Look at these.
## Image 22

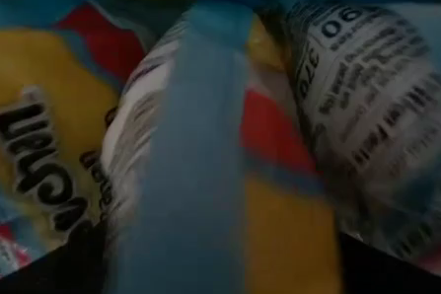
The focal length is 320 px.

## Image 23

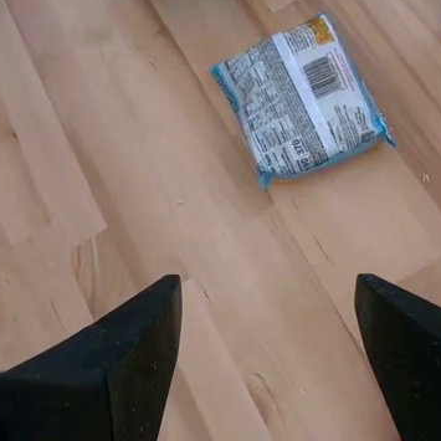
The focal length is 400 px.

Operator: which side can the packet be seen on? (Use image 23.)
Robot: Right.
